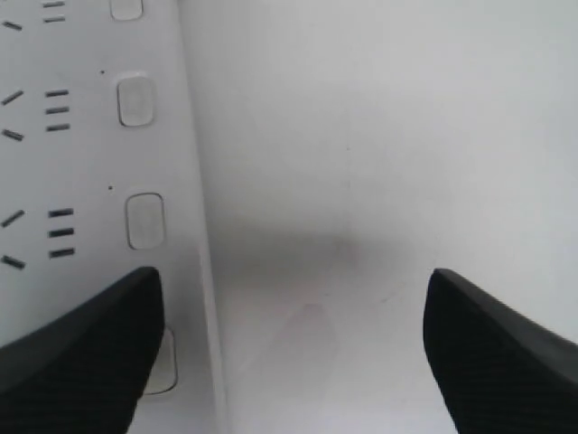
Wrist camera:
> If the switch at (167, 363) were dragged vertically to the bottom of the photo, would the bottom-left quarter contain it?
yes
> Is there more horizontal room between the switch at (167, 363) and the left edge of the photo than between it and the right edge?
no
